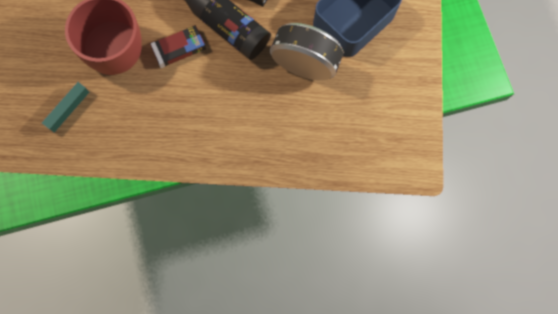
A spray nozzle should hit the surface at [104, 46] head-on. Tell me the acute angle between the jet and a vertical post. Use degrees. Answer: 0
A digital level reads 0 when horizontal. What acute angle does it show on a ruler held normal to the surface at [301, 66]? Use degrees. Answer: 0
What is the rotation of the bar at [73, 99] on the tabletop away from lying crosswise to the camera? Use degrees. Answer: 53
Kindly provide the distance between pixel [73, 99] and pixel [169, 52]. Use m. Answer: 0.131
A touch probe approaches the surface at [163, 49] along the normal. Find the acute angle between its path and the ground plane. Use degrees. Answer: 90
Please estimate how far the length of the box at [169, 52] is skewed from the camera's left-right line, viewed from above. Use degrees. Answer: 25
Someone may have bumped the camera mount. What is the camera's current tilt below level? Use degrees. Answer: 77
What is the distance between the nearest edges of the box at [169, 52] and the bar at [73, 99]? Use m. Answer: 0.094
